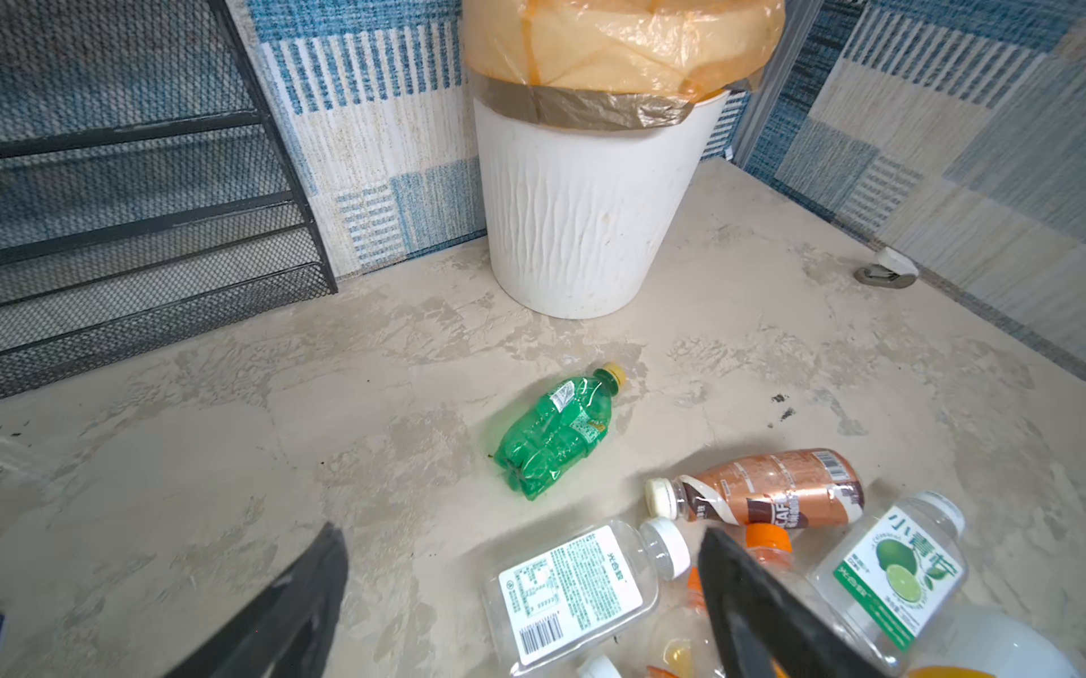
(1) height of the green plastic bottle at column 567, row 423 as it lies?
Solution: 1.9 inches
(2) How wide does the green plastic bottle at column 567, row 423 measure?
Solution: 2.6 inches
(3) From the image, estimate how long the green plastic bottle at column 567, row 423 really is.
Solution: 6.1 inches
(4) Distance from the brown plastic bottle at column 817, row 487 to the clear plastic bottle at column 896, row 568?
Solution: 2.9 inches
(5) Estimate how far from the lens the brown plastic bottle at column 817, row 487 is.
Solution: 12.0 inches
